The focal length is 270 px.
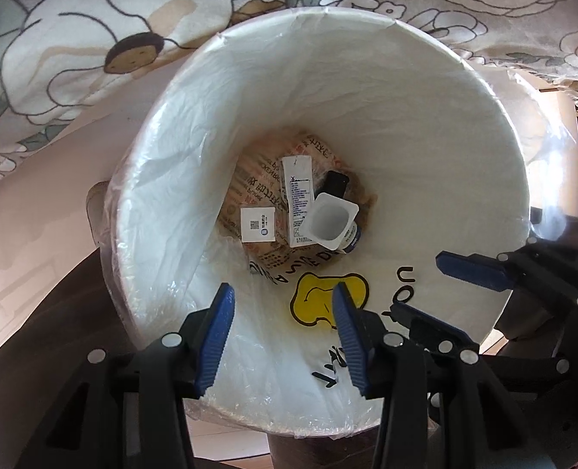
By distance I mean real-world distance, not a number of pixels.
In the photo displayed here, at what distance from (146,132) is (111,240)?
0.141ft

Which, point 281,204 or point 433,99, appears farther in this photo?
point 281,204

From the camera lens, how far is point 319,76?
0.486 feet

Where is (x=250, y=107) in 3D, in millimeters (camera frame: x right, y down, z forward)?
(-28, -93, 176)

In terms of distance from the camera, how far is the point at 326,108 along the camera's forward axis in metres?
0.226

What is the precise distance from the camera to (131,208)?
0.280ft

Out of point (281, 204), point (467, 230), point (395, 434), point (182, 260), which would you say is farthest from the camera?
point (281, 204)

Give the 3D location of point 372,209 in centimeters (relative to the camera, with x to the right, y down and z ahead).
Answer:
(11.3, -3.4, 34.3)

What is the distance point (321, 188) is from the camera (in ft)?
1.205

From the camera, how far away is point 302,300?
11.21 inches

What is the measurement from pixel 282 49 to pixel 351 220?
0.749ft

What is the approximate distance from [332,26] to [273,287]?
259 mm

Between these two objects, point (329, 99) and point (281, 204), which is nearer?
point (329, 99)

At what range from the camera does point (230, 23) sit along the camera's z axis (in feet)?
0.256

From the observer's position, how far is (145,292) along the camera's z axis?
0.326 ft

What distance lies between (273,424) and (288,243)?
0.243m

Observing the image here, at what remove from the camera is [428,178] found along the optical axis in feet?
0.718

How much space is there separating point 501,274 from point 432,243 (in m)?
0.118

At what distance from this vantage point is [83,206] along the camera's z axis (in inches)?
12.80

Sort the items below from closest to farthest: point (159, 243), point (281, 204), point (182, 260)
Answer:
point (159, 243) < point (182, 260) < point (281, 204)

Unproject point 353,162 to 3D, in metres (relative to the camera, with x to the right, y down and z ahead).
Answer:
(0.090, -0.099, 0.350)

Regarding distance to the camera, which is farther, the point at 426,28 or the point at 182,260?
the point at 182,260

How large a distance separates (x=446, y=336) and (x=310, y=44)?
15.7 centimetres
